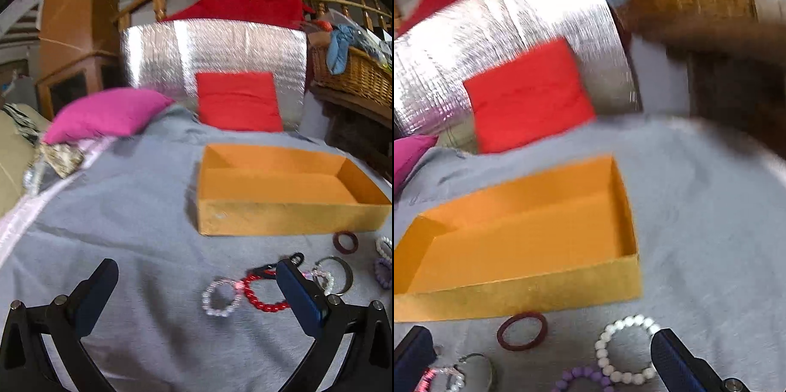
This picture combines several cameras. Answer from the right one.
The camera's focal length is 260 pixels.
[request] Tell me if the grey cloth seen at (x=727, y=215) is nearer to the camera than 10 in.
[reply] no
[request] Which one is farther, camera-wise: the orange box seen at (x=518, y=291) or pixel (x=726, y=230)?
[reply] pixel (x=726, y=230)
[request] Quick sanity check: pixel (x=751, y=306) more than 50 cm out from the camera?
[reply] no
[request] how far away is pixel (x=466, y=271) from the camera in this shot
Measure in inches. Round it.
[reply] 14
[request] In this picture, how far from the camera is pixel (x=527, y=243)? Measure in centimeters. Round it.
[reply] 37
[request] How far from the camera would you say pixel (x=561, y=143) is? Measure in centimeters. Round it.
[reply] 69
